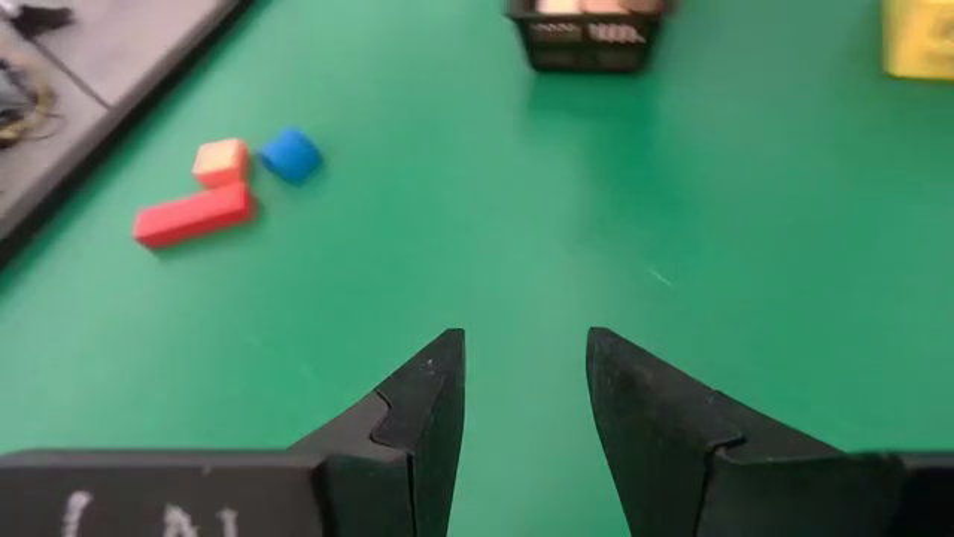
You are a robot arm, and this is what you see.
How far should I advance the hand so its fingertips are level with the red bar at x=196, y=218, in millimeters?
211 mm

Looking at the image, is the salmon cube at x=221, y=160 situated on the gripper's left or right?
Left

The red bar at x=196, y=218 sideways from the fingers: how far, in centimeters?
19.8 cm to the left

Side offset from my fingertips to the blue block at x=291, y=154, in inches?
5.6 in to the left

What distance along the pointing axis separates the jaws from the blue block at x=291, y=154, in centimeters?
24.3 cm

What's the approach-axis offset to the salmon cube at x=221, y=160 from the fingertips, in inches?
9.9 in

